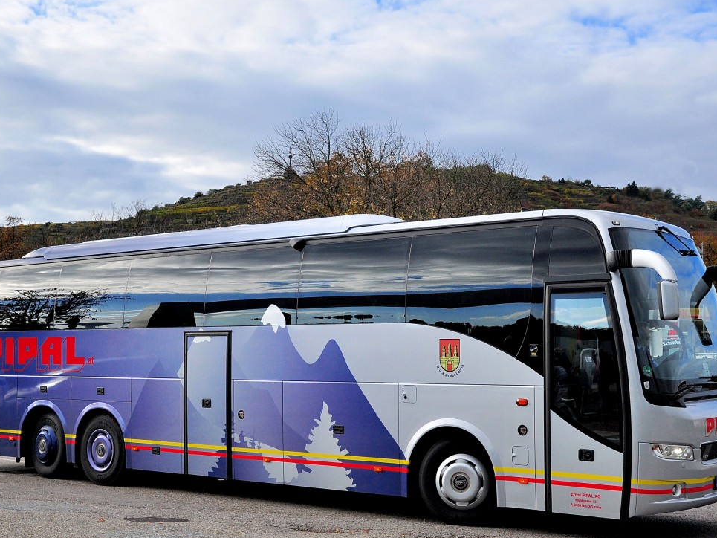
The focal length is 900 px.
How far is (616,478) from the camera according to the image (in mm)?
8742

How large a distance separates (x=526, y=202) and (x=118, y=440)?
41.9m

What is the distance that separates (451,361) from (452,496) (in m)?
1.50

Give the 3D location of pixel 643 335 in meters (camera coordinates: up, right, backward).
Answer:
(-0.66, 2.81, -8.84)

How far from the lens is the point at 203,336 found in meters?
12.6

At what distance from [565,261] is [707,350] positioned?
5.74 ft

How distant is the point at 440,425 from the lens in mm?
10104

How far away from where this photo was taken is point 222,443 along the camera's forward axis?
12348 millimetres

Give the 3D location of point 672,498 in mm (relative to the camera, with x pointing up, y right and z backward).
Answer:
(-2213, 3035, -8620)

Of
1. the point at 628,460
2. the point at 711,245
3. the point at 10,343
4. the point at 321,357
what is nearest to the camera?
the point at 628,460

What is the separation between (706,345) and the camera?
9364 mm

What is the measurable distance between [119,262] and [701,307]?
8.54m

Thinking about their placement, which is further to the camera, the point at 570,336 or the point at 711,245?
the point at 711,245

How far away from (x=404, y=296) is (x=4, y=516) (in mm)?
5216

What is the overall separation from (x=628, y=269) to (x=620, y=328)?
24.7 inches

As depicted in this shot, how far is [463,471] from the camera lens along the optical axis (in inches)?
389

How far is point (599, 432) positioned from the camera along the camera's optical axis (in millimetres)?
8918

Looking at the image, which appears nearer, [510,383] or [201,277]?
[510,383]

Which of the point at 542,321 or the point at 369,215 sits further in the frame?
the point at 369,215

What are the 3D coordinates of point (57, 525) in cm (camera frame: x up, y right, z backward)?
(-275, -322, -959)

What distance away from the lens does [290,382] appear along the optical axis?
38.2 feet

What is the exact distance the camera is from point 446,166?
150 feet

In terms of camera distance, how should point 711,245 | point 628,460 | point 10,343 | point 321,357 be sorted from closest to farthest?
point 628,460 → point 321,357 → point 10,343 → point 711,245
